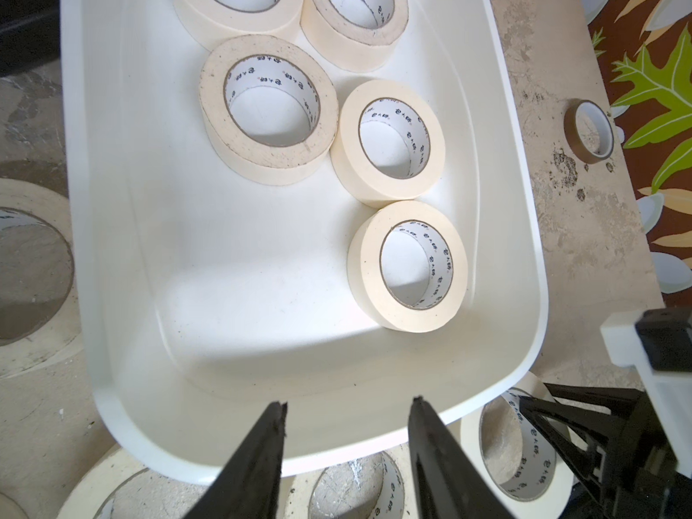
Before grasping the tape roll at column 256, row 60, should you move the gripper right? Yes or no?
no
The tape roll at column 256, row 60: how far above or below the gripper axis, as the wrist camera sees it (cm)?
About 11.5 cm up.
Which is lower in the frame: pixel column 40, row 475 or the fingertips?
Pixel column 40, row 475 is lower in the frame.
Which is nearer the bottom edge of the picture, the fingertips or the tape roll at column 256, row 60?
The fingertips are nearer the bottom of the picture than the tape roll at column 256, row 60.
